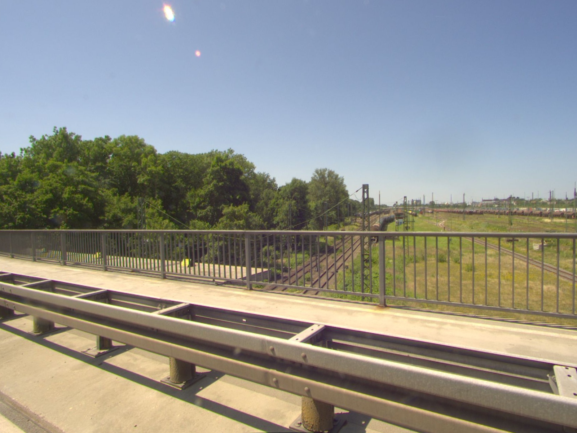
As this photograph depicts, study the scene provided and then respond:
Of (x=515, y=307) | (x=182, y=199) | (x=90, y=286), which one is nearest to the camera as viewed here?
(x=90, y=286)

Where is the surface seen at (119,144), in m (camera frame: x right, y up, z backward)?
(-30.57, 12.45, -64.42)

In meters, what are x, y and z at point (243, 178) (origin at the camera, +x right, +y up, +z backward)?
(-9.84, 7.91, -78.04)

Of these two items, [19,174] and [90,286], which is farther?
[19,174]

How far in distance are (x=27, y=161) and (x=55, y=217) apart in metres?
16.1

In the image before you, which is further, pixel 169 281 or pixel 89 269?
pixel 89 269

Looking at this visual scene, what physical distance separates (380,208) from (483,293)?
18.4m

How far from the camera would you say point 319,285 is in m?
47.1

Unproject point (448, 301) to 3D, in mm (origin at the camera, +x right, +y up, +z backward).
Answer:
(16388, -8347, -36115)

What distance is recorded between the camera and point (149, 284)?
23.2 ft

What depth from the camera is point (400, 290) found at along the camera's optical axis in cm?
3812

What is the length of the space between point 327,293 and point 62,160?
156ft

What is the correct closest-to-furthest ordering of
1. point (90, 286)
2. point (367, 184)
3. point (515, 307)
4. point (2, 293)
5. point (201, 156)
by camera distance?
point (2, 293), point (90, 286), point (367, 184), point (515, 307), point (201, 156)

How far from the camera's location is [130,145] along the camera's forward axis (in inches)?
2547

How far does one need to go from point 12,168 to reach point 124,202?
1291 cm

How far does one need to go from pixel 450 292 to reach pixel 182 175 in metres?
60.0

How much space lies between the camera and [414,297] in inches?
1352

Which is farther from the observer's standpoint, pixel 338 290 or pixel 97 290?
pixel 338 290

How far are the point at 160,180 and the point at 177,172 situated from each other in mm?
6021

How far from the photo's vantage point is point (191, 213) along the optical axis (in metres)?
69.3

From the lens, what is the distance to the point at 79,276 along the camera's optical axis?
820 centimetres

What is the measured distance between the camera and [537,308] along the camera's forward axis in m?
32.4

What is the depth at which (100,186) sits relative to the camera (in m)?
51.9
